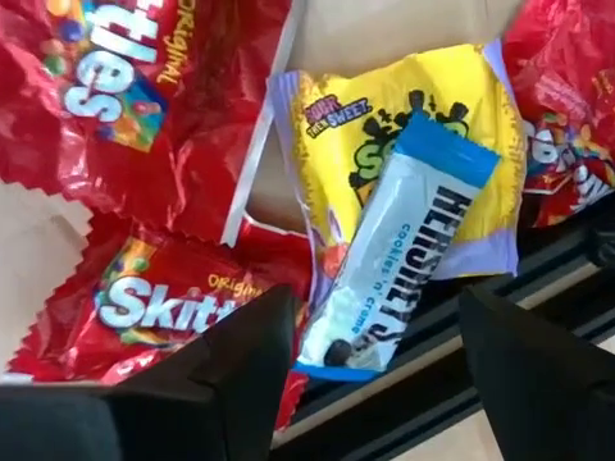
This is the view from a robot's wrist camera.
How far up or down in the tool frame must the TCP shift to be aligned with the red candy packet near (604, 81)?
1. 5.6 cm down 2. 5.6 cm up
2
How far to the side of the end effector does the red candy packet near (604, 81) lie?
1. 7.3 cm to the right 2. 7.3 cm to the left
1
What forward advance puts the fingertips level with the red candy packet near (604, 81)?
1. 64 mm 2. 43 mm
2
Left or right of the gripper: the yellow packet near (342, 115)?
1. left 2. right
1
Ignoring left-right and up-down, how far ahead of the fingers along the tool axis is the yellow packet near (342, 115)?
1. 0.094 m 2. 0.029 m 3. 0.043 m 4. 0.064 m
2
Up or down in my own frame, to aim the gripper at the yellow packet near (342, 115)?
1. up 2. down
1
